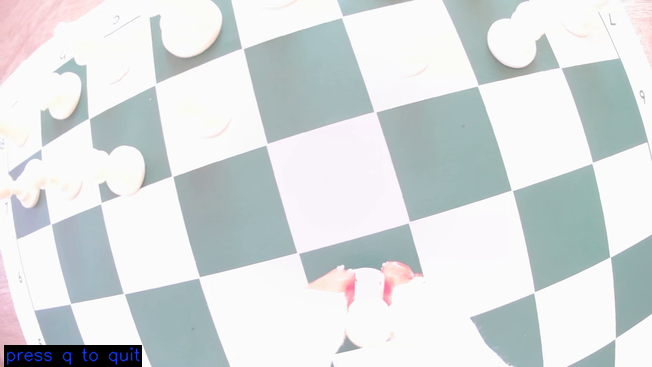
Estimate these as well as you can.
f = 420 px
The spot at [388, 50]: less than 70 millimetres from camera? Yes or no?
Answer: no
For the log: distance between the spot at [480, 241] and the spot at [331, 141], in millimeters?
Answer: 59
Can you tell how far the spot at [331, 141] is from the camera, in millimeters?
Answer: 136
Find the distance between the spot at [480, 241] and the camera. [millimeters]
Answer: 131
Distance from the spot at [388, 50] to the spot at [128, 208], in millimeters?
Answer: 112
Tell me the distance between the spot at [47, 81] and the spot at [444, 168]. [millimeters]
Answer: 165
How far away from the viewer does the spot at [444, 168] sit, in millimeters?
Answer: 133
